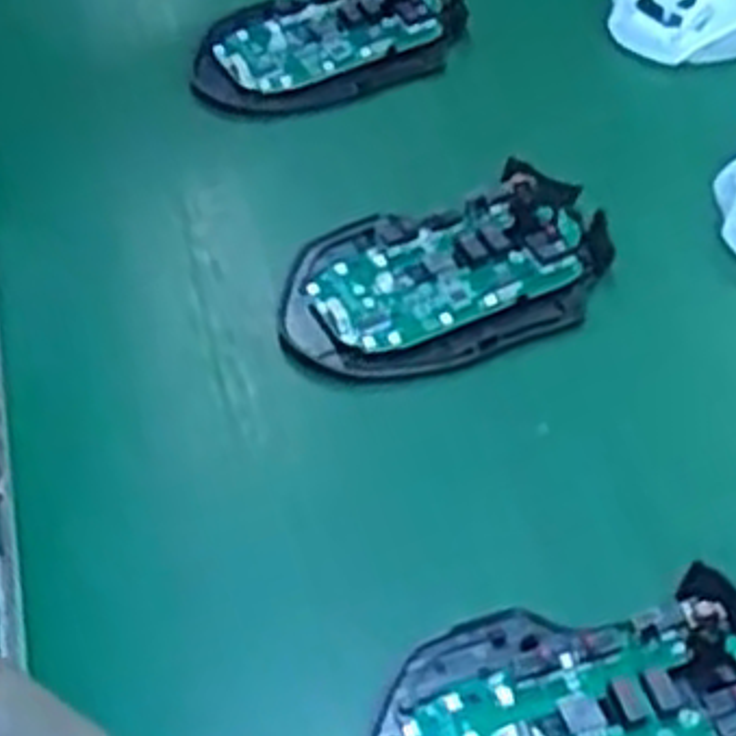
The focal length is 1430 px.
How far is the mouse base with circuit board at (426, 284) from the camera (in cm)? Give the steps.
Edges: (283, 346), (607, 217)
Physical span ≈ 12.0 cm
Span in the image = √((607 − 283)² + (346 − 217)²) = 349 px
Depth = focal length × physical span / span in the image = 1430 × 12.0 / 349 = 49.2 cm
